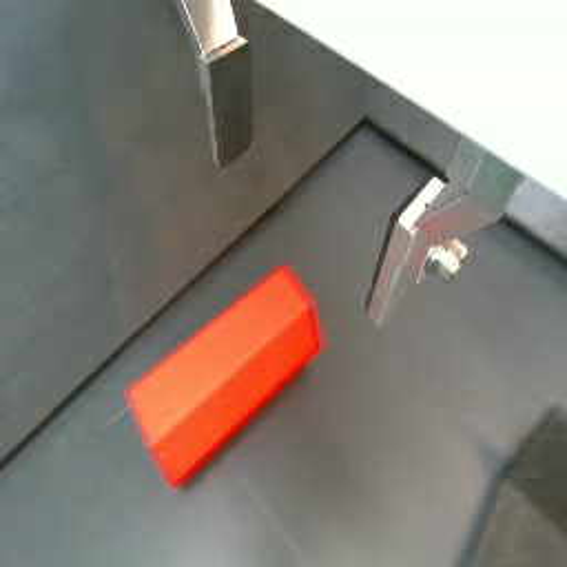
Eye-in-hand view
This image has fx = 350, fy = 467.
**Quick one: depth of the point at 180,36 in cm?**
23.4 centimetres

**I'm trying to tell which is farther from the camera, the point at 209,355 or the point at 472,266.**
the point at 472,266

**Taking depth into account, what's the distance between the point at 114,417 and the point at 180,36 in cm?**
19.2 centimetres

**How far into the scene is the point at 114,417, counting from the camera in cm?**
21.2 centimetres

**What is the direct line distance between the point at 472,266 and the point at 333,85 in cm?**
16.4 centimetres

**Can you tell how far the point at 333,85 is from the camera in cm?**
30.7 centimetres

